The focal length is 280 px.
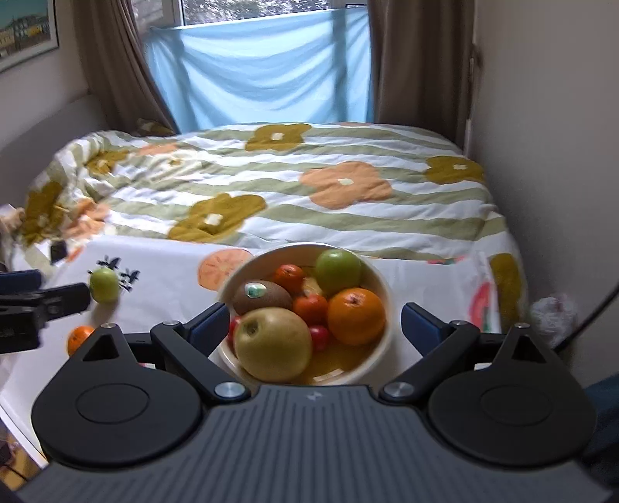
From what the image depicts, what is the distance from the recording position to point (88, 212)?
0.877 metres

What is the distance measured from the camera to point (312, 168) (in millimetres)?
946

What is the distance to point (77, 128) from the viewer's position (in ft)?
3.654

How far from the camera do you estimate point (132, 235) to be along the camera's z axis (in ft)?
2.516

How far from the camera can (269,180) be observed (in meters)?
0.900

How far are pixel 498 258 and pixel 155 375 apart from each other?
675mm

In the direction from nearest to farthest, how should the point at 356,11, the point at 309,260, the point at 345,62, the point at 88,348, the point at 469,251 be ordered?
the point at 88,348, the point at 309,260, the point at 469,251, the point at 356,11, the point at 345,62

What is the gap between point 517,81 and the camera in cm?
70.0

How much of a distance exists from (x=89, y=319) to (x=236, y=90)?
4.783ft

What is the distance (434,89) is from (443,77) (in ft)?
0.259

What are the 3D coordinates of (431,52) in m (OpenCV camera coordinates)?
(0.547, -0.856, 1.047)

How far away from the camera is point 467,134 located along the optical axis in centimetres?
119.8

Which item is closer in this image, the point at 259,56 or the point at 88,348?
the point at 88,348

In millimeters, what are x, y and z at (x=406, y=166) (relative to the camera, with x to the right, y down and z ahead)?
(316, -240, 927)

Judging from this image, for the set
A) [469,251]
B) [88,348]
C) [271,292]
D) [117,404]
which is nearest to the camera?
[117,404]

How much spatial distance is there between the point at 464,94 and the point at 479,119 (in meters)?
0.146

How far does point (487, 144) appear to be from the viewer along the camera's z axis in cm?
101.1

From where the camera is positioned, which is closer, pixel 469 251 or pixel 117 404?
pixel 117 404

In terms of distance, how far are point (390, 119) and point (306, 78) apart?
1.620 feet

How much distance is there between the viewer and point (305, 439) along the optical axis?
1.68 inches

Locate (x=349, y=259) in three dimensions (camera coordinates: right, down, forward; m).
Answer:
(0.040, 0.024, 0.319)

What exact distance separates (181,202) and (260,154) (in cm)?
36.2

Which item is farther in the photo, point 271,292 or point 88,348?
point 271,292
